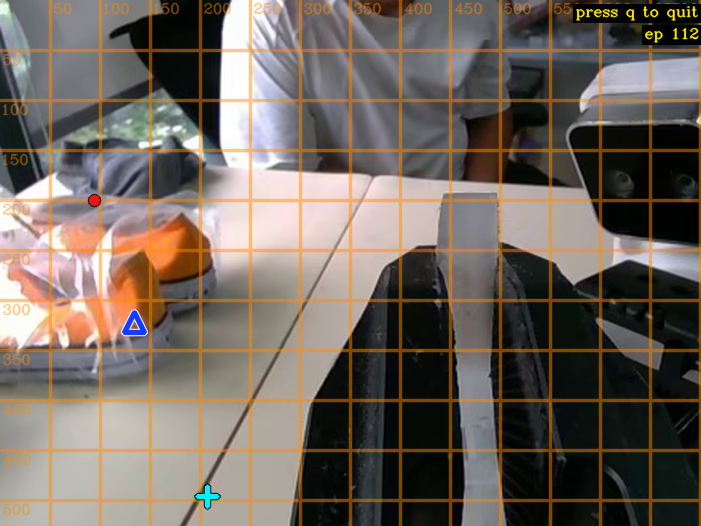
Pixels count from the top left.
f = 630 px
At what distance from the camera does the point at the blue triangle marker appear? It's about 0.431 meters away.
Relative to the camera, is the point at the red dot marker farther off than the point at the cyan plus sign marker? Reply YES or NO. YES
